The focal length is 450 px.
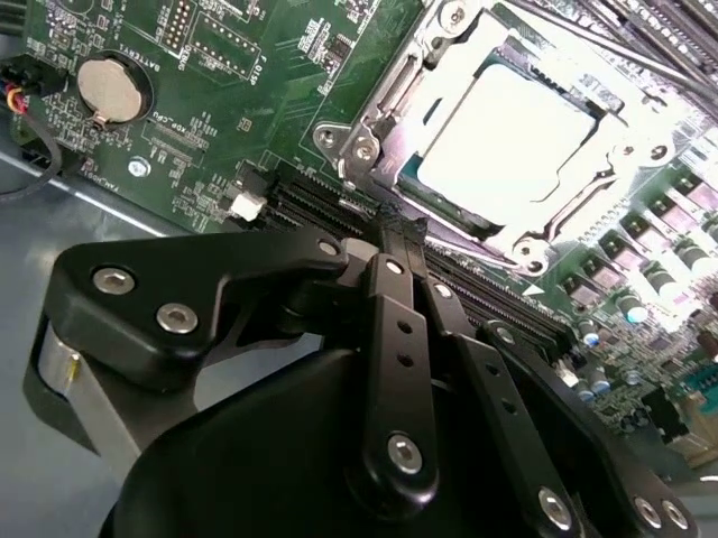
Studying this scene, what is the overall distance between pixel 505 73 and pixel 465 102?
0.044 feet

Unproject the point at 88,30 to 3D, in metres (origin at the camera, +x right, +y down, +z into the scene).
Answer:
(-0.082, -0.072, 0.135)

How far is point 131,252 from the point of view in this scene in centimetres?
8.0

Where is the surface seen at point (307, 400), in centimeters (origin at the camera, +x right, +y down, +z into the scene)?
(-0.8, 2.2, 7.3)

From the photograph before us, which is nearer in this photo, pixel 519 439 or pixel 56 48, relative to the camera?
pixel 519 439

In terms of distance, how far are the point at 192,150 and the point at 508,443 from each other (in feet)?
0.446

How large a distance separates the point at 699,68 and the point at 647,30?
0.069 feet

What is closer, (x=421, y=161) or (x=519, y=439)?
(x=519, y=439)

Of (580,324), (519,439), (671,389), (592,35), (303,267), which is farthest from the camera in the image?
(671,389)

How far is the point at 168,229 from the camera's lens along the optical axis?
17.1cm

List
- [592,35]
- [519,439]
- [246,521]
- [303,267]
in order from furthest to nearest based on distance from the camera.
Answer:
[592,35]
[303,267]
[519,439]
[246,521]

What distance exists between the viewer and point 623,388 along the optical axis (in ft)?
0.694

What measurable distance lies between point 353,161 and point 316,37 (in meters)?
0.039

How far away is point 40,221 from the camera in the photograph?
14.4 cm

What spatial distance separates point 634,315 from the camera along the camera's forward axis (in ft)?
0.572

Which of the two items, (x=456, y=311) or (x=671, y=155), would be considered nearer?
(x=456, y=311)

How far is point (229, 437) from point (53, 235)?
0.121m

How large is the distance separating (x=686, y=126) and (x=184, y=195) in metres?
0.171

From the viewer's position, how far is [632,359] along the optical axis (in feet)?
0.656

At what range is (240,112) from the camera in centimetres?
14.6

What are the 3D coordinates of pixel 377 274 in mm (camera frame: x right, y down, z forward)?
(5, 2, 111)

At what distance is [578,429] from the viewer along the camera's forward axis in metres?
0.093

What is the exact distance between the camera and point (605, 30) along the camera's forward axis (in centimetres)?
12.4
